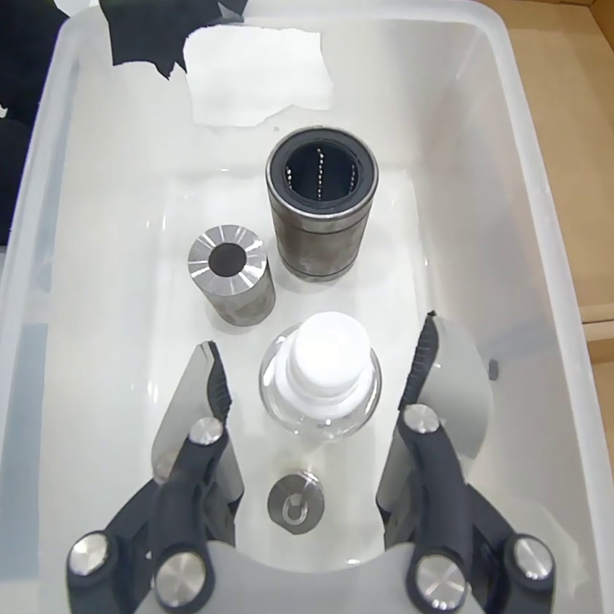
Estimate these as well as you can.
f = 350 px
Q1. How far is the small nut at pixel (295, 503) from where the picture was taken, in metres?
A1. Approximately 0.140 metres.

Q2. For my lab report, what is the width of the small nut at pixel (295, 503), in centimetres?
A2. It measures about 2.4 centimetres.

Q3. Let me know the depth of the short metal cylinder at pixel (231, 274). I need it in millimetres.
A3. 163 millimetres, roughly.

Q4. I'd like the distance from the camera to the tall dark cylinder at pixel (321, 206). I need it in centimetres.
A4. 15.1 centimetres from the camera.

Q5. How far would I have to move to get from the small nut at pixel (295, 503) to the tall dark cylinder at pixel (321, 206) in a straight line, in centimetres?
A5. Roughly 12.6 centimetres in a straight line.

